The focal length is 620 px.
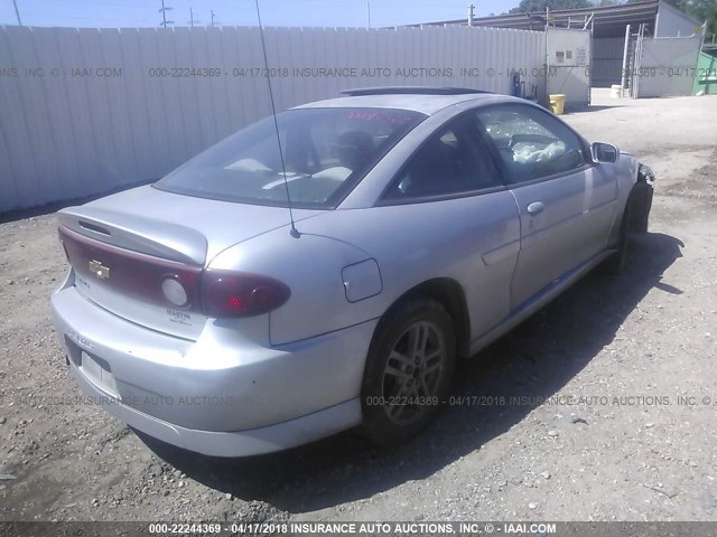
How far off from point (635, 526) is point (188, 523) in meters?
1.84

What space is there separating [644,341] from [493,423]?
1444mm

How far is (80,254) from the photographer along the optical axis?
9.68ft

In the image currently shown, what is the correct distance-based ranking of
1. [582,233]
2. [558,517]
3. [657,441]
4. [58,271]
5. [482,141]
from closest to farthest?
[558,517] < [657,441] < [482,141] < [582,233] < [58,271]

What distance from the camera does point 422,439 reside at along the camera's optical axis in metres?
3.13

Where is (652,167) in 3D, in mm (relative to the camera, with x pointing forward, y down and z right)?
(9906, -1607, 4662)

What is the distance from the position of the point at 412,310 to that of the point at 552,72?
19.5 metres

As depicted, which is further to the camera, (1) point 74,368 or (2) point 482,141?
(2) point 482,141

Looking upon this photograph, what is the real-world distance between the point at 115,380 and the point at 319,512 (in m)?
1.04

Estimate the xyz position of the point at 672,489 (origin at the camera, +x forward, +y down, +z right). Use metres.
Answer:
(2.71, 0.96, 1.36)

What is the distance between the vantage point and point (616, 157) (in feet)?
15.0

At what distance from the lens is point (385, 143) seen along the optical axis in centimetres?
314

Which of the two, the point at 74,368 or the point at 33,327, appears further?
the point at 33,327

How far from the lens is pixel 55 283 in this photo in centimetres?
551

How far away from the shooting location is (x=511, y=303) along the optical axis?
3623mm

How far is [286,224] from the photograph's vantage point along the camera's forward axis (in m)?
2.62

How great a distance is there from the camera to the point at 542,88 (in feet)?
66.0

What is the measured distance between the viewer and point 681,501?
8.65 feet

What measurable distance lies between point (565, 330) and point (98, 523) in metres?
3.07

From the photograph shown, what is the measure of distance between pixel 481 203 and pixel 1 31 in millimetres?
7656

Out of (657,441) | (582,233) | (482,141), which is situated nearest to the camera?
(657,441)

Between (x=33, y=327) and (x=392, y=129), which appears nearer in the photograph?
(x=392, y=129)

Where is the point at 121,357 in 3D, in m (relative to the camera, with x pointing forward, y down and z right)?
(2.58, 0.37, -0.98)
